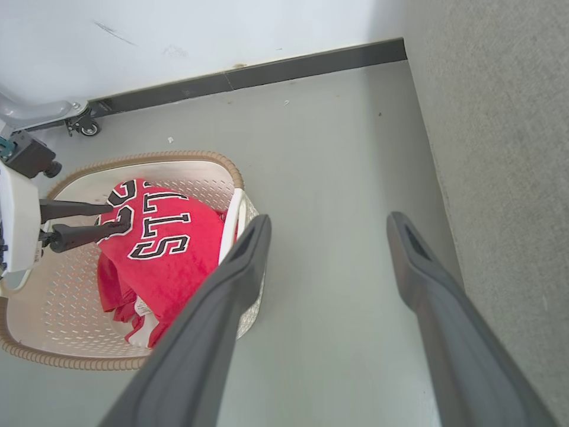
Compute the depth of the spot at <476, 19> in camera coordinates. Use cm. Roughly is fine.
Approximately 17 centimeters.
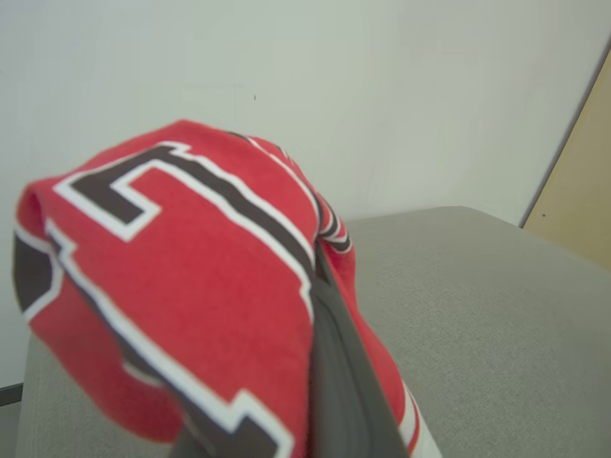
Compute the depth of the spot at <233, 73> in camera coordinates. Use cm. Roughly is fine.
Approximately 46 centimeters.
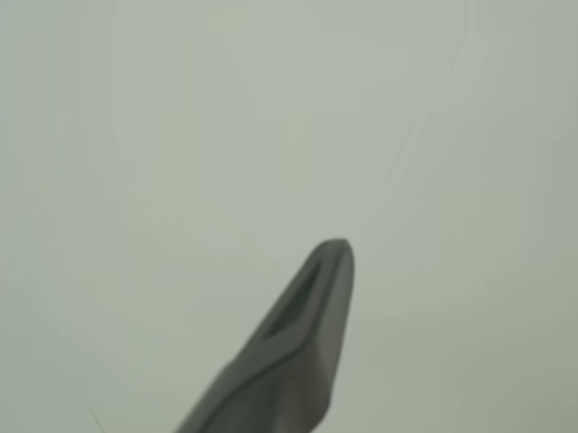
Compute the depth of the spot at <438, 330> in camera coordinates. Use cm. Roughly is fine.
Approximately 70 centimeters.
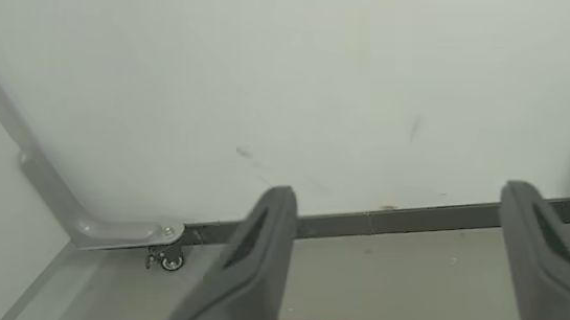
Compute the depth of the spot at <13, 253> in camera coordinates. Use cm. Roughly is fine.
Approximately 82 centimeters.
